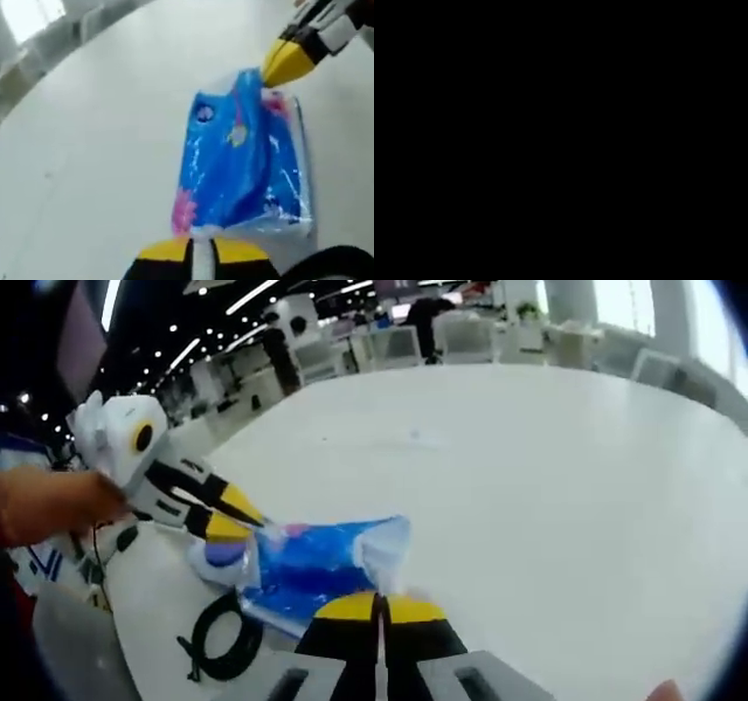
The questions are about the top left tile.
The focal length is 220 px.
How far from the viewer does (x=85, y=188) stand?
0.273 meters

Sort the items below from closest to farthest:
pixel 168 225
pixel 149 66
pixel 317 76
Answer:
pixel 168 225 < pixel 317 76 < pixel 149 66

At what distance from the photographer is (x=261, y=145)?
0.495 ft

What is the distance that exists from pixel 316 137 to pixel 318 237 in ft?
0.418

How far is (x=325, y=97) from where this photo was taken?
277 millimetres

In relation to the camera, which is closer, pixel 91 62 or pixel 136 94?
pixel 136 94

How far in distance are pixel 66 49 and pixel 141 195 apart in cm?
237.6

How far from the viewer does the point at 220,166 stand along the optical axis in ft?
0.510

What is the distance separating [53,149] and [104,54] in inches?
17.69

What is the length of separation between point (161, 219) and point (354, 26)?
256 millimetres

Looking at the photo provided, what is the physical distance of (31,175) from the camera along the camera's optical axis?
33.0cm

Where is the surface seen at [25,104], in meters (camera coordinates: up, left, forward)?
(0.133, 0.601, 0.630)

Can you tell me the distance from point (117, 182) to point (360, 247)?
288mm

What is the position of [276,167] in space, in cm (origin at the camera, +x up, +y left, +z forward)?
(-2.0, -6.6, 15.0)

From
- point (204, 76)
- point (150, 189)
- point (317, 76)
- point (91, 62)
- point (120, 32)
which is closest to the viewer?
point (150, 189)

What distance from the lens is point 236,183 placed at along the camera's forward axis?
143mm

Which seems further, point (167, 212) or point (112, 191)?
point (112, 191)

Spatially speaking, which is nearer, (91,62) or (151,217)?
(151,217)

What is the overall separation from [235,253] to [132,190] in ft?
0.615

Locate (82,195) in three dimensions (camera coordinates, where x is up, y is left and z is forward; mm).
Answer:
(-75, 144, 265)

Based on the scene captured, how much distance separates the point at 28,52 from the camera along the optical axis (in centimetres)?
212.6

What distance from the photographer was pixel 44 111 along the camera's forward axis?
1.658ft

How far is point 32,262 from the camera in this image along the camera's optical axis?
0.204 m
